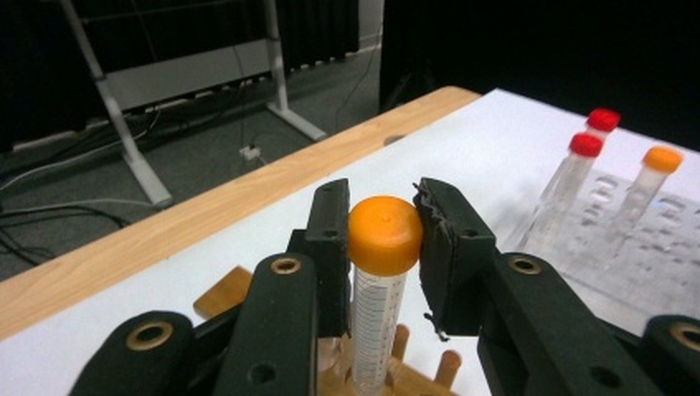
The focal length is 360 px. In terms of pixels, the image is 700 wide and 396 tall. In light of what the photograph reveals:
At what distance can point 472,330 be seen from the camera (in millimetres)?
81

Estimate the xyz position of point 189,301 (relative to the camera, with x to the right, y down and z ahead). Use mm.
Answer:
(-136, 87, 302)

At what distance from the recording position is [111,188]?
144.9 cm

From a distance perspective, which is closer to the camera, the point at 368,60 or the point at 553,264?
the point at 553,264

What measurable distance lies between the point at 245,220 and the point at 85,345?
0.551 feet

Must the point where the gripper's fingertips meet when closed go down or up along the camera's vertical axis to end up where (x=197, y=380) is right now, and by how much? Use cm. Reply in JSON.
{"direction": "down", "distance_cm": 2.4}

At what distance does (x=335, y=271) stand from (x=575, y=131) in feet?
1.899

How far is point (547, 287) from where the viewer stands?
0.063 m

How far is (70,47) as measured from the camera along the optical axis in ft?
5.341

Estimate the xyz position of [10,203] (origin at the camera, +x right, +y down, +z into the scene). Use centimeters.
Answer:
(-130.7, 1.9, 137.1)

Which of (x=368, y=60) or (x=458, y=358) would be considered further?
(x=368, y=60)

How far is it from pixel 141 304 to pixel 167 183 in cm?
131.0

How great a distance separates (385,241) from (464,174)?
1.266 ft

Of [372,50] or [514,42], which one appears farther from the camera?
[372,50]

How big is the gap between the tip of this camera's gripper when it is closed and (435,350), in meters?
0.196

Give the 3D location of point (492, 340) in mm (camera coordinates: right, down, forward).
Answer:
(29, 29, 72)

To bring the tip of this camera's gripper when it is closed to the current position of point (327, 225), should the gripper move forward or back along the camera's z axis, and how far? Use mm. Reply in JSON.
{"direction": "back", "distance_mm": 32}

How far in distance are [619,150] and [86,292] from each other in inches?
25.63

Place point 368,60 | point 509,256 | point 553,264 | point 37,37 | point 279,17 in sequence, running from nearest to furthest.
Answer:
point 509,256, point 553,264, point 37,37, point 279,17, point 368,60

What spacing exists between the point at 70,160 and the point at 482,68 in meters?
1.772

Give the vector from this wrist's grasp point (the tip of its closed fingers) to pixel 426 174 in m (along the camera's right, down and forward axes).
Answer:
(0.086, -0.038, 0.334)

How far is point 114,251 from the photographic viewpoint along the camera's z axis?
1.219 ft

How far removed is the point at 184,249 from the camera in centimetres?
34.8

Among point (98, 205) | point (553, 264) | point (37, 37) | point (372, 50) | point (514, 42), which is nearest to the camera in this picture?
point (553, 264)

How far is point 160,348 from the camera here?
2.12 inches

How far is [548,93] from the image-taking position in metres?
1.057

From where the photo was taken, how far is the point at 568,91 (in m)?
1.002
